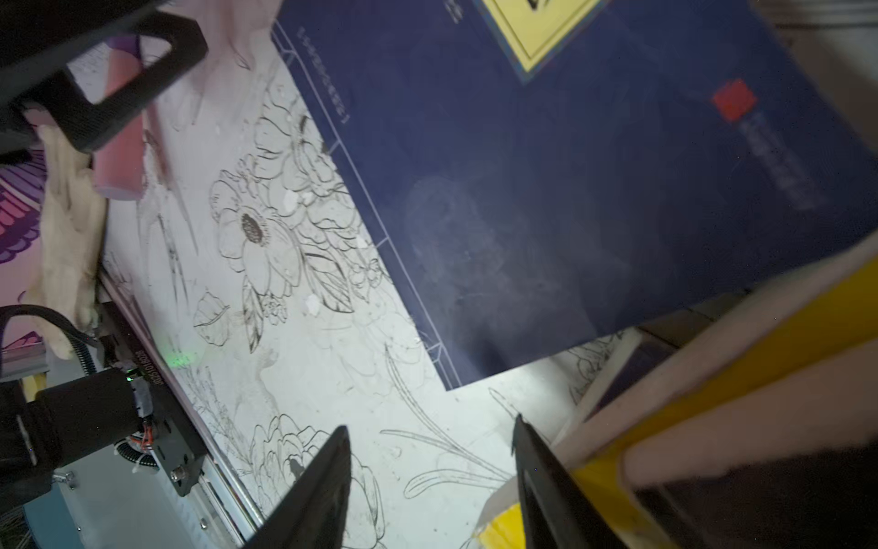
If the yellow label located at (x=538, y=26) stays perfectly still, does the gripper have to move to the right to line up with it? Answer yes or no.

yes

Which direction, right or left, would a robot push the yellow book located at (x=501, y=531) to get it to the pink cylinder located at (x=120, y=156)?

left

With respect to the picture, does the yellow book located at (x=501, y=531) head down or up to reach the yellow label located at (x=538, y=26)?

up

Is the yellow label located at (x=538, y=26) at a smaller or larger distance from the camera than the pink cylinder located at (x=120, y=156)? Say closer or farther.

closer

